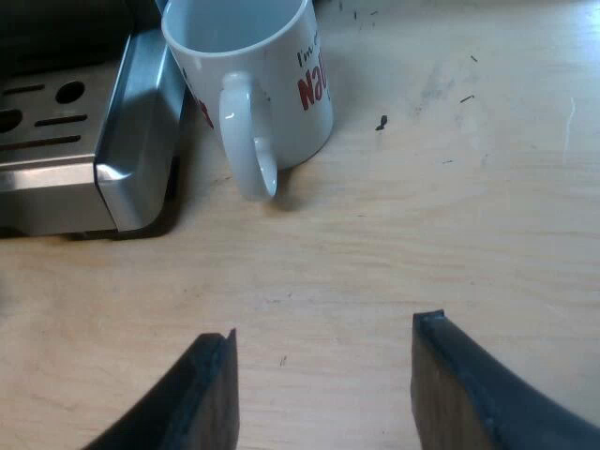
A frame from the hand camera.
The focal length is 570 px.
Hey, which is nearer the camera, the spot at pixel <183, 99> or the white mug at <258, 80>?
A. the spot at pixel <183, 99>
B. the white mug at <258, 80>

B

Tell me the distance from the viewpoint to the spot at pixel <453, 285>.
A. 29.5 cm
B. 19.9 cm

A

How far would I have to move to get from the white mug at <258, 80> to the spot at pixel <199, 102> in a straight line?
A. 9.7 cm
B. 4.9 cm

B

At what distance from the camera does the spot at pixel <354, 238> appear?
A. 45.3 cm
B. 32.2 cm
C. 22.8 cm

B

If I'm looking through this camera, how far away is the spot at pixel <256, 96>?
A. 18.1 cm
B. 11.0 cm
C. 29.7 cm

C

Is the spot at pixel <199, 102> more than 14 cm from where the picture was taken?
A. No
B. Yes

B

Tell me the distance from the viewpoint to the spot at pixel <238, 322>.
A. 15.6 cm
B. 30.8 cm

B

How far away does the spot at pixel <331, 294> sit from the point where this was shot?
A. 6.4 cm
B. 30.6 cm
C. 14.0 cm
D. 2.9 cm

B

